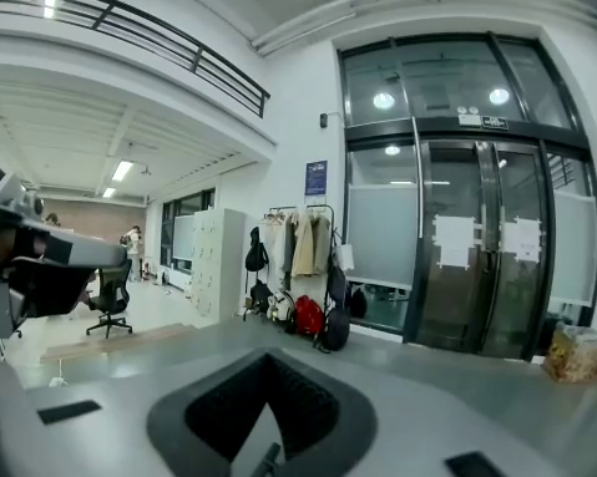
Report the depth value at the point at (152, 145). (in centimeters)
244 centimetres
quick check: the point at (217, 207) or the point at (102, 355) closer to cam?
the point at (102, 355)
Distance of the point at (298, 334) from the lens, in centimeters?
215 centimetres
